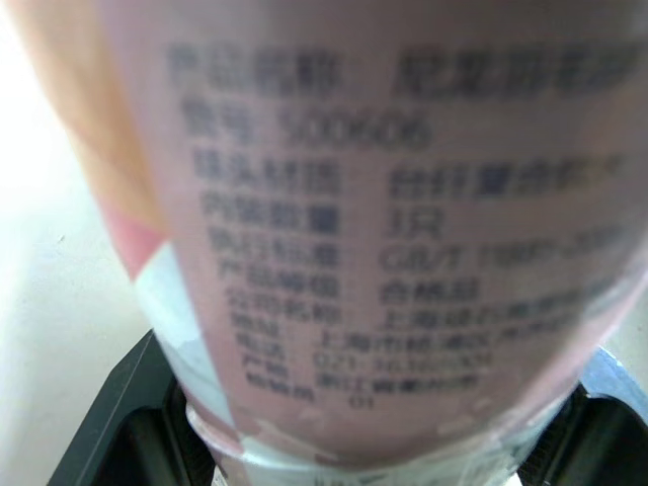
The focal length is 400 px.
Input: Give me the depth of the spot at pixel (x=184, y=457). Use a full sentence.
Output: Measured from the camera, the spot at pixel (x=184, y=457) is 6.5 cm away.
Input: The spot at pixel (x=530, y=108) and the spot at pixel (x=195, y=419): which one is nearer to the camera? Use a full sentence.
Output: Of the spot at pixel (x=195, y=419) and the spot at pixel (x=530, y=108), the one nearer the lens is the spot at pixel (x=530, y=108).
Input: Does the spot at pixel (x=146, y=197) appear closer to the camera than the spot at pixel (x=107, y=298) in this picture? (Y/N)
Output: Y
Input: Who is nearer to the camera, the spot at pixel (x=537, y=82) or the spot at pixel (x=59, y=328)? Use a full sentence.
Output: Checking the spot at pixel (x=537, y=82) against the spot at pixel (x=59, y=328), the one with less depth is the spot at pixel (x=537, y=82).
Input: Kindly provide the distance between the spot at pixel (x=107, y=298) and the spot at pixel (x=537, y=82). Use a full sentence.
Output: The 3D distance between the spot at pixel (x=107, y=298) and the spot at pixel (x=537, y=82) comes to 12.3 cm.
